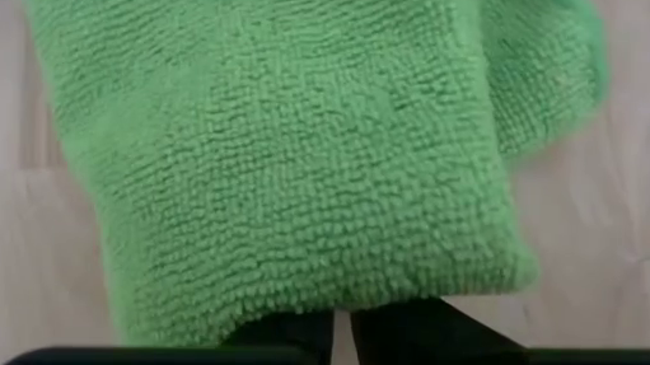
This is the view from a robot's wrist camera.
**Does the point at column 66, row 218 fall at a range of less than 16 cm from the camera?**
yes

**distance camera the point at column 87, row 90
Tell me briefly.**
Looks like 9.8 cm.

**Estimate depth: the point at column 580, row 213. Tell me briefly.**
11.7 cm from the camera.

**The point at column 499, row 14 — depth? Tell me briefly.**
I'd estimate 11.4 cm.

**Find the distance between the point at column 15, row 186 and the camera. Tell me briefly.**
Maybe 11.6 cm.

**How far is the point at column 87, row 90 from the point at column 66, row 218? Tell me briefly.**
My estimate is 4.1 cm.

